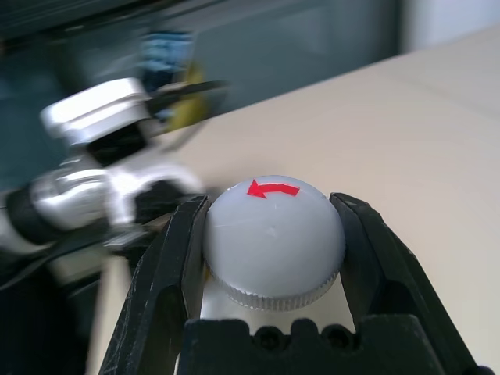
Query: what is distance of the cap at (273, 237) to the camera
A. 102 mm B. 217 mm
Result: A. 102 mm
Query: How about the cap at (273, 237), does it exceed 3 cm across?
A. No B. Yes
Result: B. Yes
